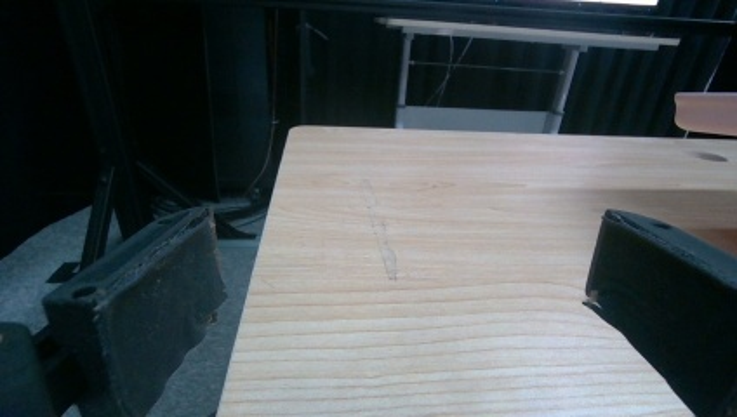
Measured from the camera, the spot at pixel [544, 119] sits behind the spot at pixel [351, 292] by 93.3 centimetres.
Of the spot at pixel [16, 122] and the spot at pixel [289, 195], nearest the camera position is the spot at pixel [289, 195].
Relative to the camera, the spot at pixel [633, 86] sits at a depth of 118.4 centimetres.
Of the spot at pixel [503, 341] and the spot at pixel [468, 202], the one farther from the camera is the spot at pixel [468, 202].
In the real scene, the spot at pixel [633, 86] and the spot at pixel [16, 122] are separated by 171.4 centimetres, point to point.
